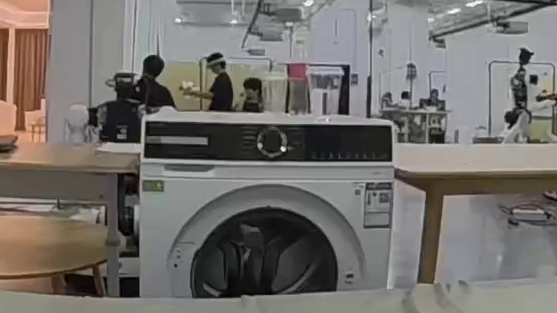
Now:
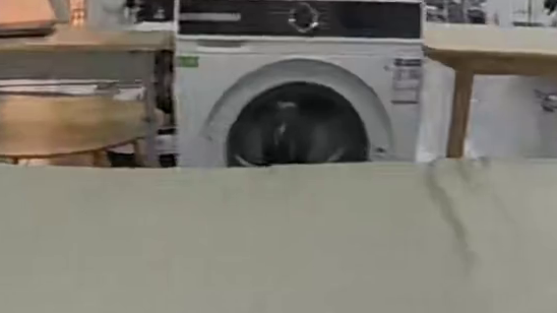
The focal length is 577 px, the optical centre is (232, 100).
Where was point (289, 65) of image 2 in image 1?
[256, 190]
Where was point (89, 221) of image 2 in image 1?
out of view
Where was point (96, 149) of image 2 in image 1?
[54, 273]
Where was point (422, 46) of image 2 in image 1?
[392, 169]
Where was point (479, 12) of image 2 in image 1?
[439, 129]
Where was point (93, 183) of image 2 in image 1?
[55, 312]
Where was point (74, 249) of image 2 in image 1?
out of view
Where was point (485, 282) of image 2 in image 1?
out of view
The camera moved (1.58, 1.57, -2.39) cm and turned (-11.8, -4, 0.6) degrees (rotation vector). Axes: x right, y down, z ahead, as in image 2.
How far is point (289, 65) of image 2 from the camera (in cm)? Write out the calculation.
Same point in image 1: (256, 190)
Lens distortion: small
Corrected for the turn = (256, 190) rotated by (11.8, 4, -0.6) degrees = (297, 70)
Parallax in x = 297 - 289 = 8 px, too small to triangulate
Depth by eye ≈ 131.8 cm
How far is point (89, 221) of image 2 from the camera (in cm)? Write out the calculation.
Same point in image 1: out of view, so can't triangulate
Depth by eye ≈ 73.6 cm
